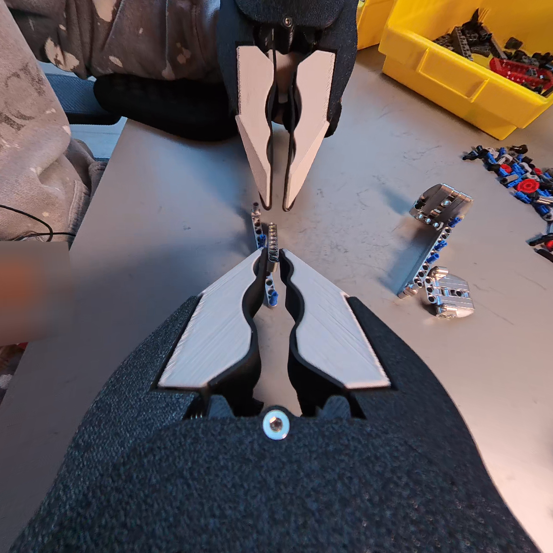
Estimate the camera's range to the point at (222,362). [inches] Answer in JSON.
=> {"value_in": 2.7}
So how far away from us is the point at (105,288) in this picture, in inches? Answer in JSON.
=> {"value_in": 7.0}
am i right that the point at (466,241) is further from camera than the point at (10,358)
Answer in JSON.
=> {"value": true}
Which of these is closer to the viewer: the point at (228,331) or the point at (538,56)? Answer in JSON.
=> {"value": "point at (228,331)"}
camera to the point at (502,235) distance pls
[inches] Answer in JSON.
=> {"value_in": 8.9}
